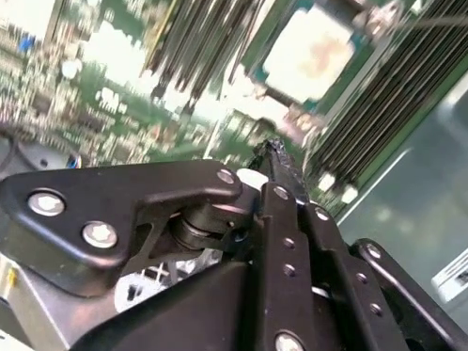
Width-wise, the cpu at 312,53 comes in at 4.3 centimeters.
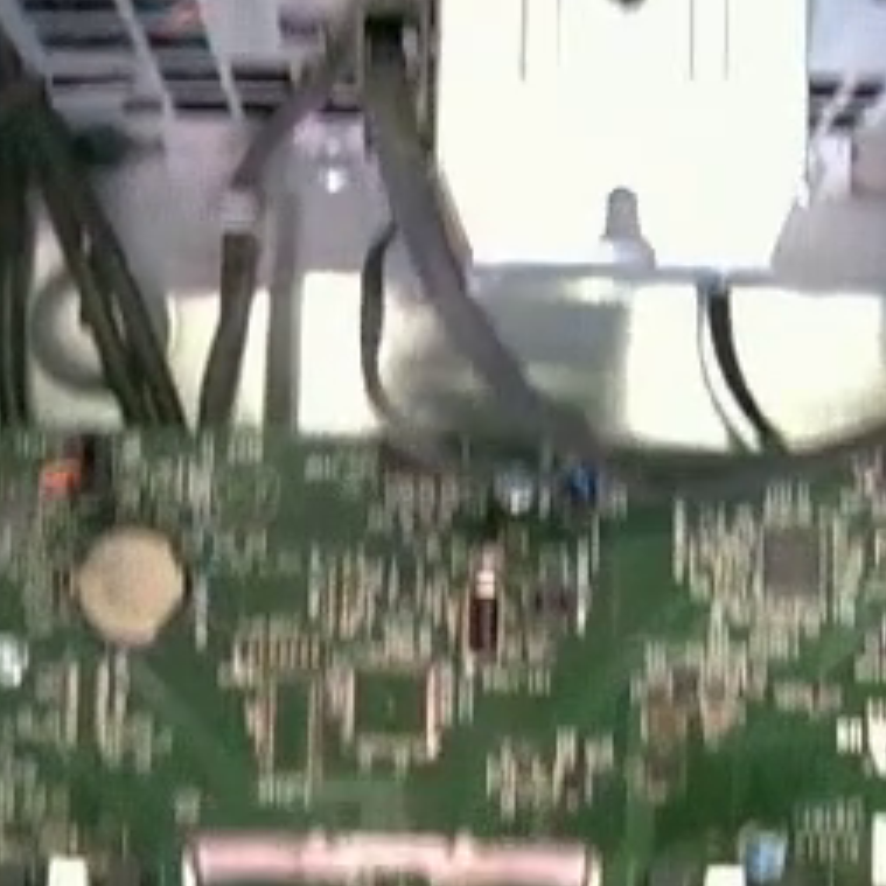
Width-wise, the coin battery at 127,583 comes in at 2.1 centimeters.
